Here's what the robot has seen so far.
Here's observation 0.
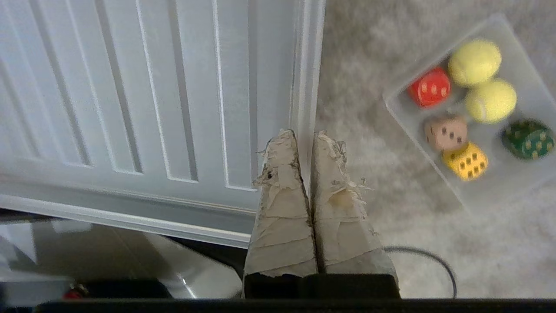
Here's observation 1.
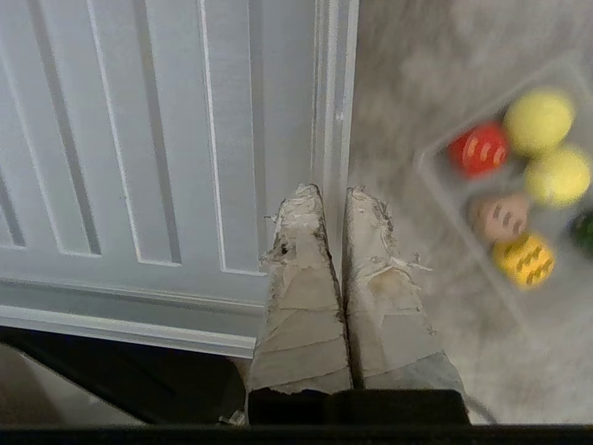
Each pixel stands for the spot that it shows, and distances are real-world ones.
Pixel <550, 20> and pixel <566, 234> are two hundred forty-six millimetres apart.
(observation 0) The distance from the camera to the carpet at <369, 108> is four hundred eighty-seven millimetres.
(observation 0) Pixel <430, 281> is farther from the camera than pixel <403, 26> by one hundred sixty-five millimetres.
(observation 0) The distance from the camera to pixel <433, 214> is five hundred forty-one millimetres.
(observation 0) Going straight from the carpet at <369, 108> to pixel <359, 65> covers seventy-seven millimetres.
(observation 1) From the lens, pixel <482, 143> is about four hundred thirteen millimetres away.
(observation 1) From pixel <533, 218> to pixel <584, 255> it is eighty-one millimetres.
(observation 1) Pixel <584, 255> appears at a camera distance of four hundred eighty-five millimetres.
